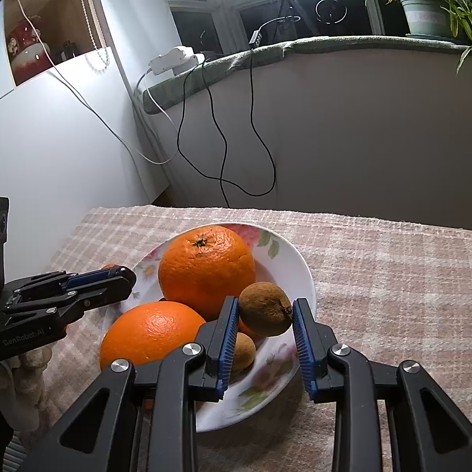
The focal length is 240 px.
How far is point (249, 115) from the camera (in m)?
0.46
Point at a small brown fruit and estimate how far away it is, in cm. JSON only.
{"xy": [245, 346], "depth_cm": 13.6}
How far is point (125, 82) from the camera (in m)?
0.48
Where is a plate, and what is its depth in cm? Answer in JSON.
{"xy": [281, 266], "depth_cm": 17.9}
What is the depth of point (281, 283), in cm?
17.2
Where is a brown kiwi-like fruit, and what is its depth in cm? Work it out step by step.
Pixel: (264, 304)
Edges: (263, 282), (267, 336)
Apparent size = √((267 − 263)² + (336 − 282)²) = 54 px
True size ≈ 2.8 cm
Depth = focal length × true size / apparent size = 240 × 2.8 / 54 = 12.4 cm
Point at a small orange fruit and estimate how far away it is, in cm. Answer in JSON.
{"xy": [152, 328], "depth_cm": 11.0}
